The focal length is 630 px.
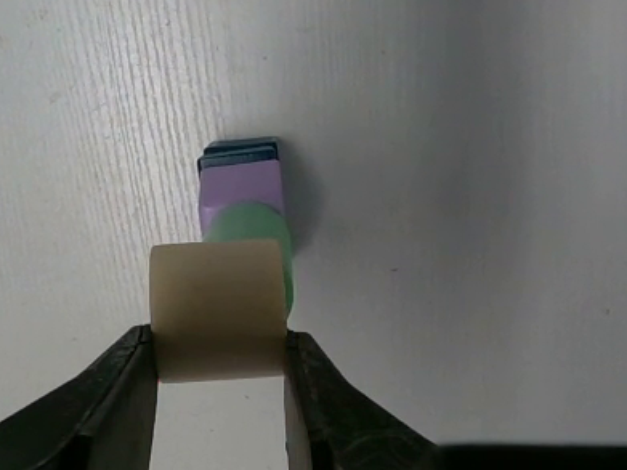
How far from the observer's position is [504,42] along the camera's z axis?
0.908 ft

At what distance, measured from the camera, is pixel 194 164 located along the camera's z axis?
282 mm

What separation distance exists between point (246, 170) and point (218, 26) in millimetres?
75

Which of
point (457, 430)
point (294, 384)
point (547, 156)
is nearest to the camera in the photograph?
point (294, 384)

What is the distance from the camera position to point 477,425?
0.318 m

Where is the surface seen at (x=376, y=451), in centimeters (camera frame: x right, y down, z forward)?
(0.8, 2.7, 7.7)

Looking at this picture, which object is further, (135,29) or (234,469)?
(234,469)

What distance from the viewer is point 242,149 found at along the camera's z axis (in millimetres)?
248

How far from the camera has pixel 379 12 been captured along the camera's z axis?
272 millimetres

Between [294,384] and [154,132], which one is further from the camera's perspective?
[154,132]

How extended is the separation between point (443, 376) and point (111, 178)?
0.184 m

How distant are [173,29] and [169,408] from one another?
7.09 inches

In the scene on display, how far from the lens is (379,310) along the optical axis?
30.2 cm

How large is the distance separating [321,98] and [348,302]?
94 mm

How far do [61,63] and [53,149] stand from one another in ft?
0.125

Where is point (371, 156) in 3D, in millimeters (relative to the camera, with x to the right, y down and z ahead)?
(25, -34, 285)

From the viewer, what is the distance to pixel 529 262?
300 millimetres

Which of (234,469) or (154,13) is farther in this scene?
(234,469)

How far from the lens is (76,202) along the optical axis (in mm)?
283

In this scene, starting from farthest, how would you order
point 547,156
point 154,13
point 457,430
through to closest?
point 457,430 → point 547,156 → point 154,13

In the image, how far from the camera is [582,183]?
0.292 metres

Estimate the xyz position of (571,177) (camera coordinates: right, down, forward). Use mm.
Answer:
(113, -25, 291)

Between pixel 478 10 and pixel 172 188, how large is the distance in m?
0.150
